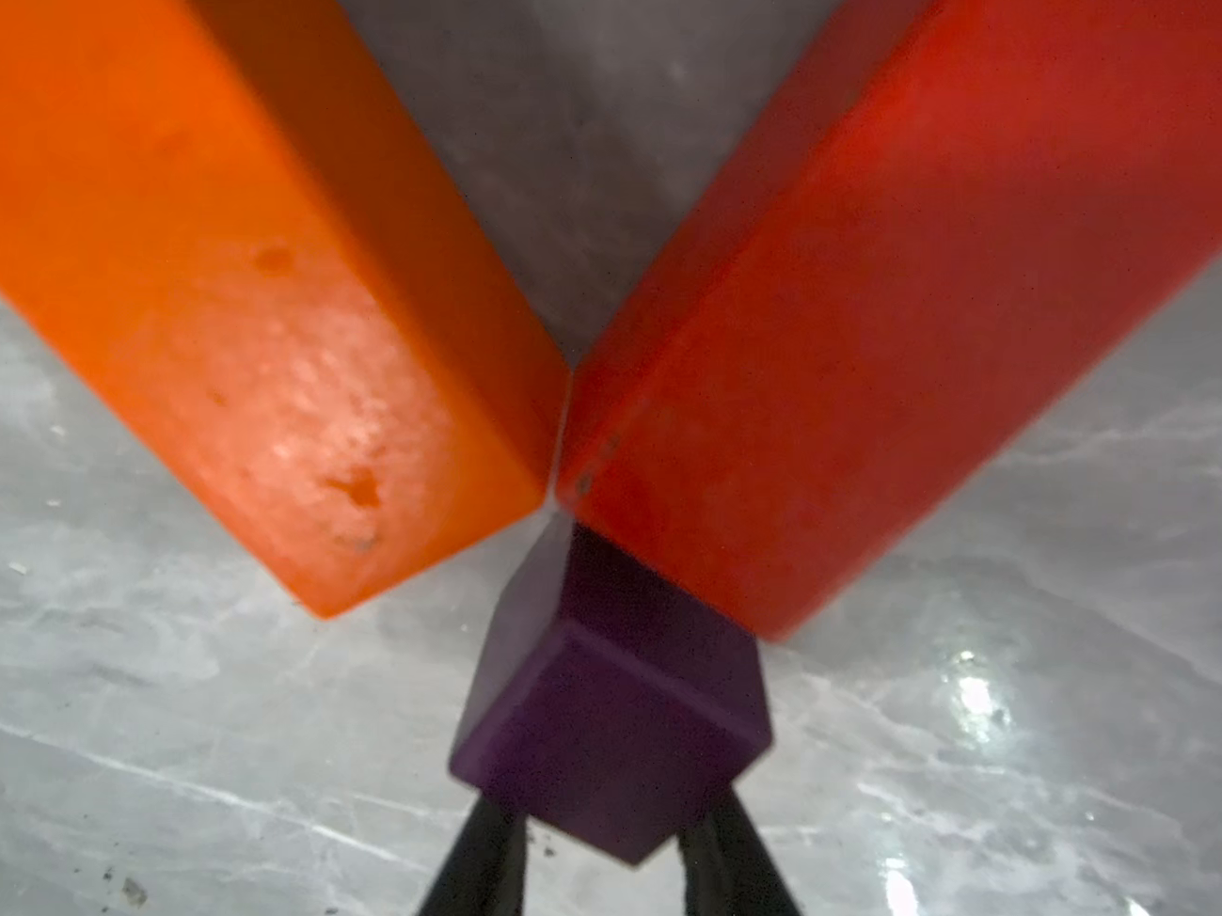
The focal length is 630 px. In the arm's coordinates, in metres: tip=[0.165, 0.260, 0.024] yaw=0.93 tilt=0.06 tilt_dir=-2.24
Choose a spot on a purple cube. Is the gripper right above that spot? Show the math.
Purple cube: at (612, 723)
Spot straight below the gripper: (586, 689)
Offset right in the image ≈ 0.004 m
Offset up in the image ≈ 0.028 m (measured parallel to the ground, though from here the point appears below the landing spot)
Image right, in the arm's axes = (cos(yaw), sin(yaw)) = (cos(0.93), sin(0.93)) = (0.598, 0.802)
Image up, in the arm's axes = (-sin(yaw), cos(yaw)) = (-0.802, 0.598)
Move = offset right × image right + offset up × image up = 0.004 × (0.598, 0.802) + 0.028 × (-0.802, 0.598) = (-0.020, 0.020) m
New position = tip + move = (0.165, 0.260) + (-0.020, 0.020) = (0.145, 0.280) m
Length of the move = √((-0.020)² + 0.020²) = 0.028 m
Lined up (within 0.02 m)? 0.028 ≥ 0.02, so no
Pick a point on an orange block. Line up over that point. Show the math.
Orange block: at (86, 57)
Spot straight below the gripper: (586, 689)
Offset right in the image ≈ -0.036 m
Offset up in the image ≈ 0.089 m
Image right, in the arm's axes = (cos(yaw), sin(yaw)) = (cos(0.93), sin(0.93)) = (0.598, 0.802)
Image up, in the arm's axes = (-sin(yaw), cos(yaw)) = (-0.802, 0.598)
Move = offset right × image right + offset up × image up = -0.036 × (0.598, 0.802) + 0.089 × (-0.802, 0.598) = (-0.093, 0.024) m
New position = tip + move = (0.165, 0.260) + (-0.093, 0.024) = (0.072, 0.284) m
Length of the move = √((-0.093)² + 0.024²) = 0.096 m
Lined up already (within 0.02 m)? 0.096 ≥ 0.02, so no
